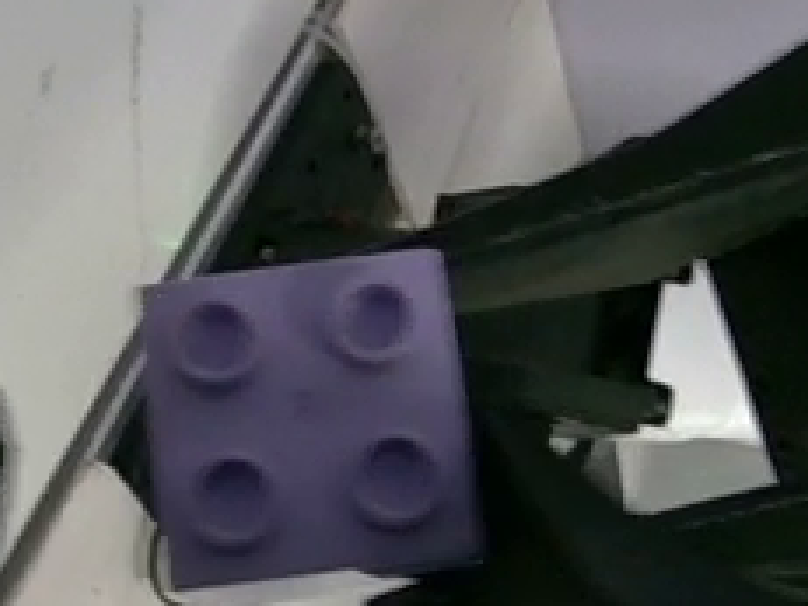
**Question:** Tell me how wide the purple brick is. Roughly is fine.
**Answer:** A grasp on the purple brick requires a jaw opening of about 31 millimetres.

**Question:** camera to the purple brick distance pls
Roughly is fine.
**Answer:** Measured from the camera, the purple brick is 135 millimetres away.

